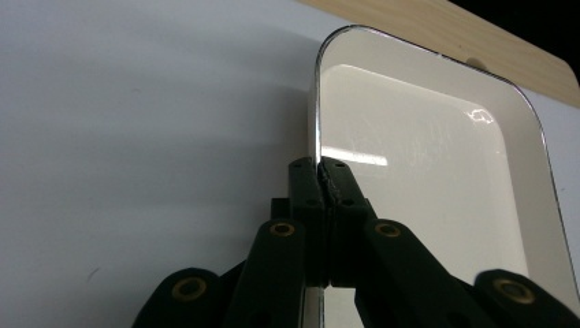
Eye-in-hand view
Estimate the camera's range to the dish seen at (417,157).
[A] 11.7 centimeters
[B] 18.1 centimeters
[B]
How far does pixel (142,258) lie from the point of view of this shot?
[A] 17.7 centimeters
[B] 10.6 centimeters
[B]
Estimate the camera's range to pixel (296,17).
[A] 11.3 centimeters
[B] 25.8 centimeters
[C] 7.5 centimeters
[D] 17.1 centimeters
[D]
How far apart, point to point, are the dish seen at (417,157) and pixel (296,17)?
[A] 20.4 centimeters
[B] 11.1 centimeters
[C] 37.3 centimeters
[D] 68.5 centimeters
[B]
Give me the depth of pixel (344,213).
[A] 7.7 centimeters
[B] 13.5 centimeters
[A]
Compared with pixel (177,133), is pixel (400,21) farther from the camera?
[A] Yes
[B] No
[A]
How far does pixel (359,60) lie from the point of view of this shot?
[A] 17.7 centimeters
[B] 12.3 centimeters
[C] 25.5 centimeters
[A]
What's the z-distance of pixel (378,96) from the camera?
[A] 10.6 centimeters
[B] 3.6 centimeters
[C] 6.1 centimeters
[D] 18.2 centimeters
[D]
